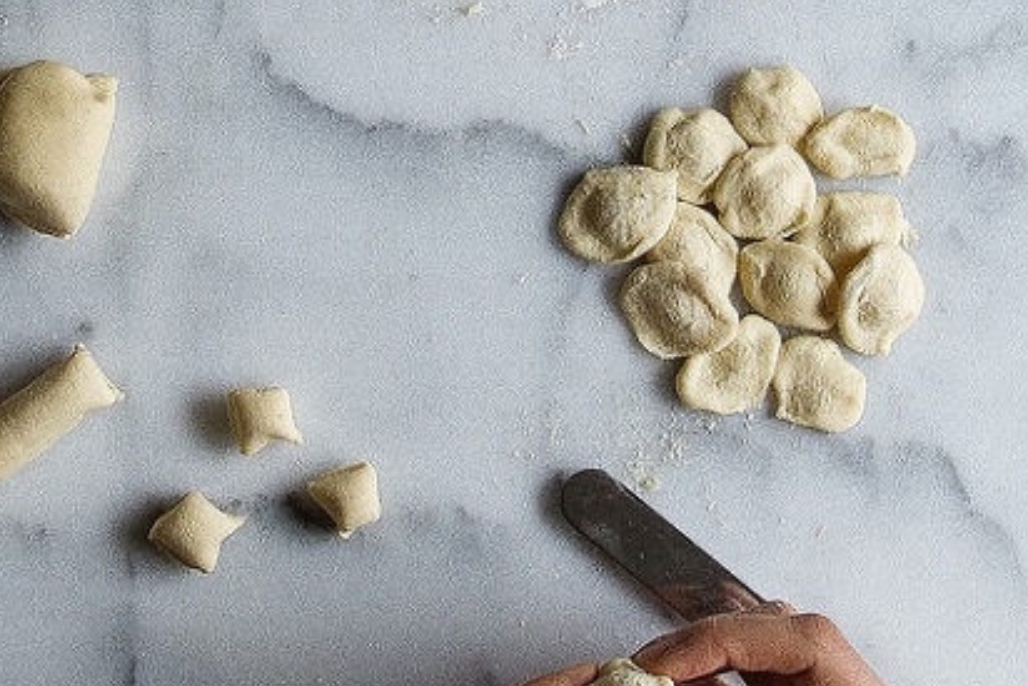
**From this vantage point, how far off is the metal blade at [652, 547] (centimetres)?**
about 77.8 cm

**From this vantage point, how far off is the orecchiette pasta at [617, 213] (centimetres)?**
about 77.4 cm

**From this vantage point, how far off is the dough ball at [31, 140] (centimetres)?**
about 74.1 cm

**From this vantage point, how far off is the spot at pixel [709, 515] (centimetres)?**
about 79.0 cm

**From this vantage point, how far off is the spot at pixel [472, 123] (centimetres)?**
about 78.2 cm

